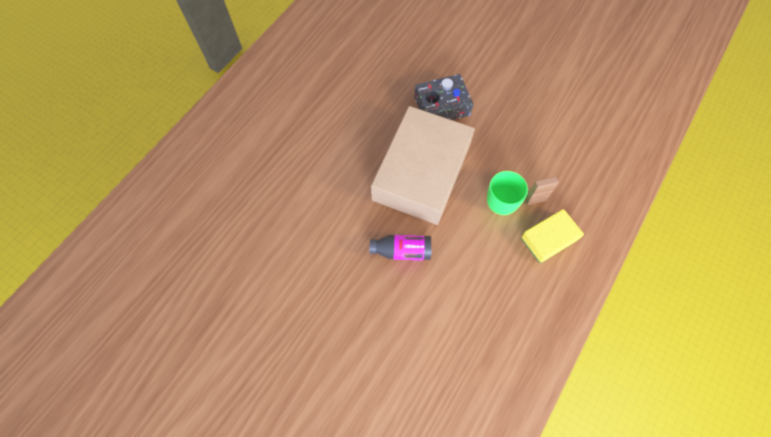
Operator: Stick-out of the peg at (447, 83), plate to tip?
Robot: 1 cm
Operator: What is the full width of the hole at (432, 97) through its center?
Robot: 3 cm
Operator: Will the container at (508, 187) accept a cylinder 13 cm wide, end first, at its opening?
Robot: nope
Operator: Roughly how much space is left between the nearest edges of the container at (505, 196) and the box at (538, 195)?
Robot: 1 cm
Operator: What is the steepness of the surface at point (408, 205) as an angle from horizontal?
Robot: 89 degrees
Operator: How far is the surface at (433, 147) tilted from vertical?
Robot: 90 degrees
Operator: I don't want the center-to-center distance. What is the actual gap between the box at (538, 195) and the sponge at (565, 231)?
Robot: 4 cm
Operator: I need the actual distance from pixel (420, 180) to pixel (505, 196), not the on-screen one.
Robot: 20 cm
